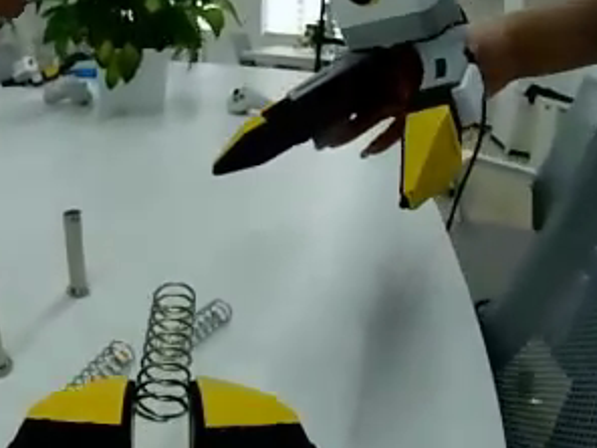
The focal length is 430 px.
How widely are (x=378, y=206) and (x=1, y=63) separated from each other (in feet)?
4.884

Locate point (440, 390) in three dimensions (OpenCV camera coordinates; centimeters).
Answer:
(8.7, 9.3, 22.3)

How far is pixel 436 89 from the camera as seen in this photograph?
0.626 ft

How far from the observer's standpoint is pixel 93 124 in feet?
2.172

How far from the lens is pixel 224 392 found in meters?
0.100

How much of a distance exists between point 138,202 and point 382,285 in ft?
0.791

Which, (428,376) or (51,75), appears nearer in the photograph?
(428,376)

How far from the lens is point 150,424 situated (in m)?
0.174

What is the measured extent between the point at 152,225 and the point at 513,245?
1.027m

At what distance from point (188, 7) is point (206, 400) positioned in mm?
757

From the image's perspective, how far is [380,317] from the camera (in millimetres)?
280

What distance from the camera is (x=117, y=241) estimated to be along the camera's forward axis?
31.8 centimetres

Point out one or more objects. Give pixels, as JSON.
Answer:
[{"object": "held spring", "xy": [170, 350]}]

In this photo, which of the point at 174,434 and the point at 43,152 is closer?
the point at 174,434

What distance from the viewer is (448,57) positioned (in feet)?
0.685

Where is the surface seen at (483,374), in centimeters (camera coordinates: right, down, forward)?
(12.0, 9.2, 23.7)

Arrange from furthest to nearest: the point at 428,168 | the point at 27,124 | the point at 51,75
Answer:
1. the point at 51,75
2. the point at 27,124
3. the point at 428,168

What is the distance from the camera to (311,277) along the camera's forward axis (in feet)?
1.037
